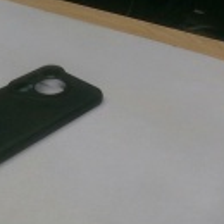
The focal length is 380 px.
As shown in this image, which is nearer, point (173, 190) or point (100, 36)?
point (173, 190)

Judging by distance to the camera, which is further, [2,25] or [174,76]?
[2,25]

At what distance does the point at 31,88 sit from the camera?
0.346 metres

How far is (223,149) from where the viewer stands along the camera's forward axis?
30.5 cm

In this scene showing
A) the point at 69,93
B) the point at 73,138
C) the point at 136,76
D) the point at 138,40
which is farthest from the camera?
the point at 138,40

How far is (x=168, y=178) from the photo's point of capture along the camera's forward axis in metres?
0.274

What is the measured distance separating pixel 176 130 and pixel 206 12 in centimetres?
182.6

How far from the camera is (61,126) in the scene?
0.315m

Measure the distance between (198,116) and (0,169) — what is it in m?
0.179

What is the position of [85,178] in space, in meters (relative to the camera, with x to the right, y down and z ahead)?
(-0.020, 0.048, 0.269)

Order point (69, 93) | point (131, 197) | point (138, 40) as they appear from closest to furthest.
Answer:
point (131, 197) → point (69, 93) → point (138, 40)

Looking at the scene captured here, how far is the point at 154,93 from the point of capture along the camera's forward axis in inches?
14.53

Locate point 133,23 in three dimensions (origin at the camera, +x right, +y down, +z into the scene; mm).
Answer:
(31, -129, 569)

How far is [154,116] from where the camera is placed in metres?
0.338

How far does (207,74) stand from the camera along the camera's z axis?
0.406 metres

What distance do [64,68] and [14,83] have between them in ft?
0.231

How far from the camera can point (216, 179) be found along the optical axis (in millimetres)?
275

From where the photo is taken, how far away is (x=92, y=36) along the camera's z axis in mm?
472

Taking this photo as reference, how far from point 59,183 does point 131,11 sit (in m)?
1.428

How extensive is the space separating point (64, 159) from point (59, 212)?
0.053 metres

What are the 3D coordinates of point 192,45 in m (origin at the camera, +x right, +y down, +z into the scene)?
(0.105, -0.087, 0.513)

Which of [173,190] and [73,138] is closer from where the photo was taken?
[173,190]

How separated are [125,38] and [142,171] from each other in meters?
0.236
